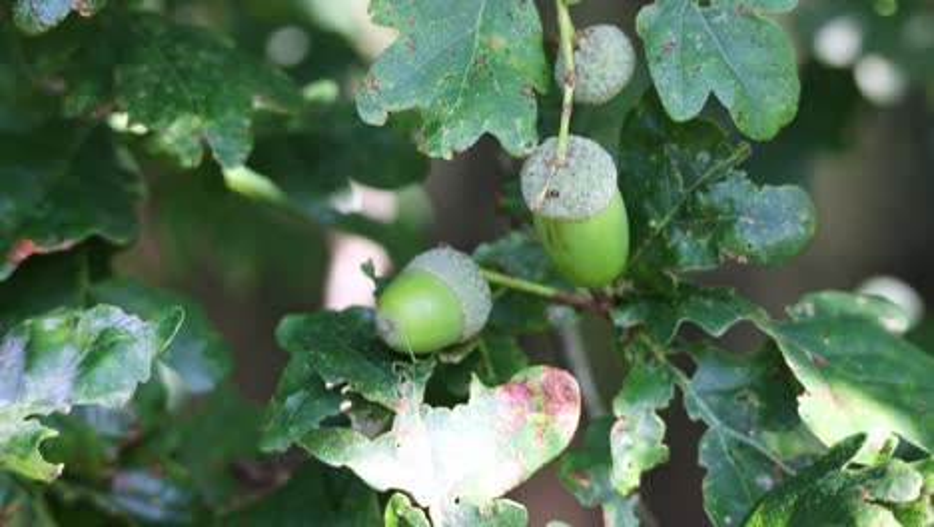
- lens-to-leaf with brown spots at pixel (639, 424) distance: 41.9 centimetres.
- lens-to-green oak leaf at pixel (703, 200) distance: 43.0 centimetres.
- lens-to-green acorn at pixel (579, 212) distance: 40.5 centimetres.
